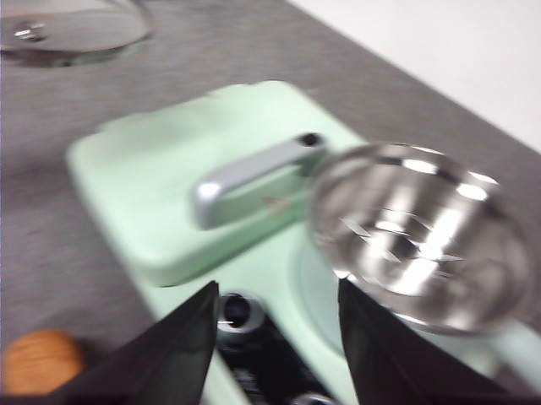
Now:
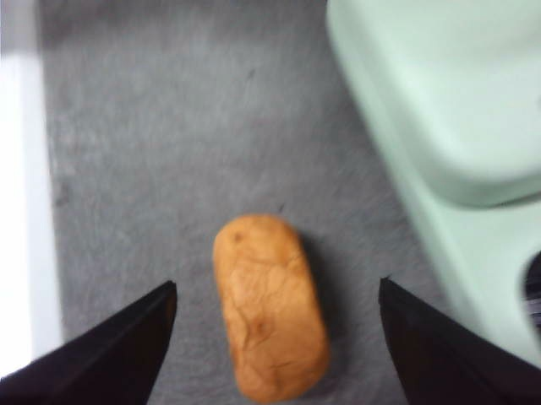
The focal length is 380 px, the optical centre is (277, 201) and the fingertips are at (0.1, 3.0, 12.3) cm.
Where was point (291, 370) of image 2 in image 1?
out of view
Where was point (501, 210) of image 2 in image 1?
[186, 286]
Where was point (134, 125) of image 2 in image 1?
out of view
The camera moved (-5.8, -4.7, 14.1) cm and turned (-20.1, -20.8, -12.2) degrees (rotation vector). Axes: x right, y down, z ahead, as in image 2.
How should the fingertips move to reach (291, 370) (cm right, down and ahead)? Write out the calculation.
Same point in image 1: out of view, so can't triangulate
Depth ≈ 16.1 cm
Right of the camera = (x − centre x) × depth ÷ focal length = (291 − 277) × 16.1 ÷ 380 = 0.6 cm
Down from the camera = (y − centre y) × depth ÷ focal length = (370 − 201) × 16.1 ÷ 380 = 7.2 cm
From the fingertips = (right, down, depth) − fingertips = (0.6, 7.2, 16.1) − (0.1, 3.0, 12.3) = (0.5, 4.2, 3.8) cm
Between the fingers? no
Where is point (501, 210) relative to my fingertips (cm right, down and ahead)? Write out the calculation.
Same point in image 1: (186, 286)
Lens distortion: small
Without the rotation = (186, 286) rotated by (20.1, 20.8, 12.2) degrees = (325, 144)
Disparity in x = 325 − 501 = -176 px
Pixels from centre = 325 − 277 = 48 px
Depth = (focal length × move right − pixels from centre × move ahead) ÷ disparity = (380 × (-5.8) − 48 × 14.1) ÷ (-176) = (-2204 − 676.8) ÷ (-176) = -2880.8 ÷ (-176) = 16.4 cm
Right of the camera = (x − centre x) × depth ÷ focal length = (501 − 277) × 16.4 ÷ 380 = 9.7 cm
Down from the camera = (y − centre y) × depth ÷ focal length = (210 − 201) × 16.4 ÷ 380 = 0.4 cm
From the fingertips = (right, down, depth) − fingertips = (9.7, 0.4, 16.4) − (0.1, 3.0, 12.3) = (9.6, -2.6, 4.1) cm
Between the fingers? no
